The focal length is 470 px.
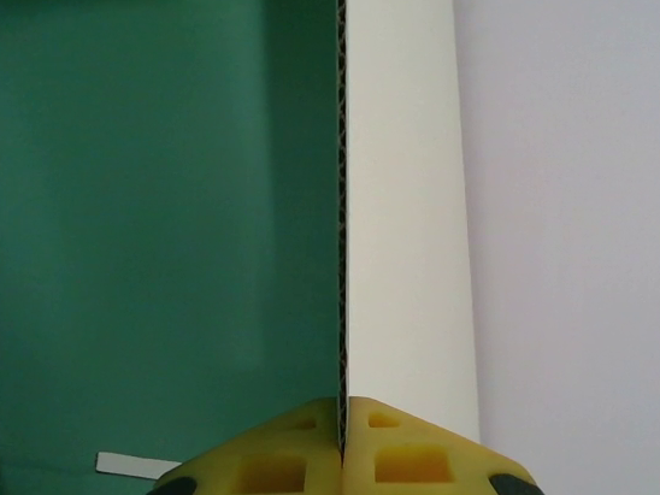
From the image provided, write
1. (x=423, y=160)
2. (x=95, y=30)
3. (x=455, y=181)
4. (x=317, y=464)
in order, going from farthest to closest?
(x=455, y=181) > (x=423, y=160) > (x=95, y=30) > (x=317, y=464)

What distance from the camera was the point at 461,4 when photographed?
46.0 cm

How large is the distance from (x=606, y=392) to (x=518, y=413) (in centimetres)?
10.3

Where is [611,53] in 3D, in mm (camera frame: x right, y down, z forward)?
(249, -172, 410)

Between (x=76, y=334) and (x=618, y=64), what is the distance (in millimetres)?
468

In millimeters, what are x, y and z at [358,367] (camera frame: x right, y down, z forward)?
(19, 80, 313)

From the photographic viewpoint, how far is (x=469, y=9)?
458 millimetres

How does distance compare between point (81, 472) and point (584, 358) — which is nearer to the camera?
point (81, 472)

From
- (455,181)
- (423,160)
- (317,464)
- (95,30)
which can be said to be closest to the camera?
(317,464)

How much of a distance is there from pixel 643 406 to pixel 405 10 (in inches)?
17.54

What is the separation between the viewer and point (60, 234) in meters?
0.130

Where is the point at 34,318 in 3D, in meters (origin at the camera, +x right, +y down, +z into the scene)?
(-0.082, 0.020, 0.130)

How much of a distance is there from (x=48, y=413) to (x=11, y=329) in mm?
26

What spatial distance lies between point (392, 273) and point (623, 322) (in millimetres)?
271

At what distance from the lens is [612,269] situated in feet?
1.494

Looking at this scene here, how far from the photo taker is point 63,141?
0.130m

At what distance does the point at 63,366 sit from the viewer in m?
0.131

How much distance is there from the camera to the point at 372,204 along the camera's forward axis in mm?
326

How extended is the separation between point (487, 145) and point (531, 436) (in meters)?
0.343

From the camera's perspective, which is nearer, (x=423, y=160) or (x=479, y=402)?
(x=423, y=160)

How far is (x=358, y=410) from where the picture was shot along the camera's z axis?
0.085m

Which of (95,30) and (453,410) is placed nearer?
(95,30)

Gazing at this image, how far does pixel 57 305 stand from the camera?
0.427ft
